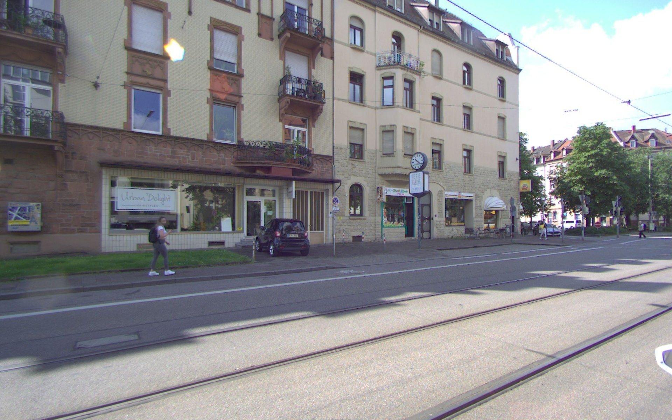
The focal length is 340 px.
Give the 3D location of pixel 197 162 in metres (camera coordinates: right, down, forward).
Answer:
(-6.76, -2.28, 16.51)

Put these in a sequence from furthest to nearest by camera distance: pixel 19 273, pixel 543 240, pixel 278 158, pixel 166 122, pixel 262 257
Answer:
pixel 543 240 → pixel 278 158 → pixel 166 122 → pixel 262 257 → pixel 19 273

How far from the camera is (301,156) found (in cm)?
1906

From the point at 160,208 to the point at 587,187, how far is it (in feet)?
159

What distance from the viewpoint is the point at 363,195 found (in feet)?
72.9

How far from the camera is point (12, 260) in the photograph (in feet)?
34.1

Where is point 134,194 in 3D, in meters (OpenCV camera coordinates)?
(-8.88, -0.75, 14.99)

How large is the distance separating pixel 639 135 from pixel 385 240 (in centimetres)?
8104

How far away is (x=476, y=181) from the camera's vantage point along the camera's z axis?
29121 millimetres

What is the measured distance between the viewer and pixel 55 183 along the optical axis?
1352 cm

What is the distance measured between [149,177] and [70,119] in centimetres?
356

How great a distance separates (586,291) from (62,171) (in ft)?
57.8

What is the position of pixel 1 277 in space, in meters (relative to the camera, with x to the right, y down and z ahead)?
(-8.19, 1.52, 8.38)

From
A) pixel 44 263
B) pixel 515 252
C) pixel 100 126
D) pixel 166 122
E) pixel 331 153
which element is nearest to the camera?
pixel 44 263

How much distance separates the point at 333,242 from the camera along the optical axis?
19.9 metres

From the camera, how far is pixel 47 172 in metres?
13.4

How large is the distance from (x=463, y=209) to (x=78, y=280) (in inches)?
1058

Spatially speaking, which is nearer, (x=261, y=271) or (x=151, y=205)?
(x=261, y=271)

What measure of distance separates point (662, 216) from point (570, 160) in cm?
2833

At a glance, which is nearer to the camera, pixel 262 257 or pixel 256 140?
pixel 262 257

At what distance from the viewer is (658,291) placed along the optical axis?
7.10 meters

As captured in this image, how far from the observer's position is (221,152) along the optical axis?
1715cm

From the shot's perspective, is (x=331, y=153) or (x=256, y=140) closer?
(x=256, y=140)
